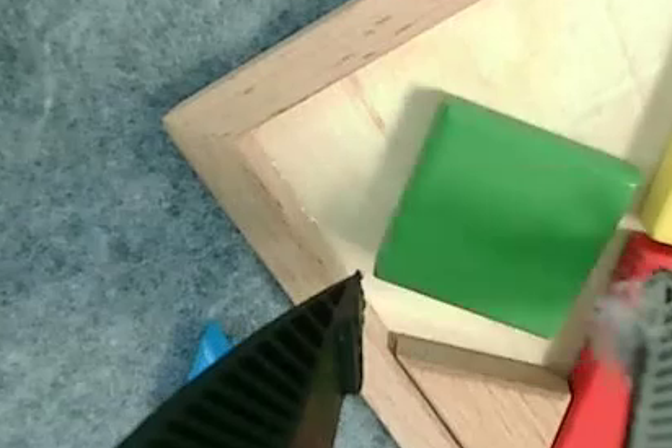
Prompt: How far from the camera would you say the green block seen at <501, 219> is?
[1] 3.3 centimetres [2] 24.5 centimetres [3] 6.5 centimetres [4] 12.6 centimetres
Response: 4

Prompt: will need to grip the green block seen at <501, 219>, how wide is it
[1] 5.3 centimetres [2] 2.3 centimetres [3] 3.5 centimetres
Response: 3

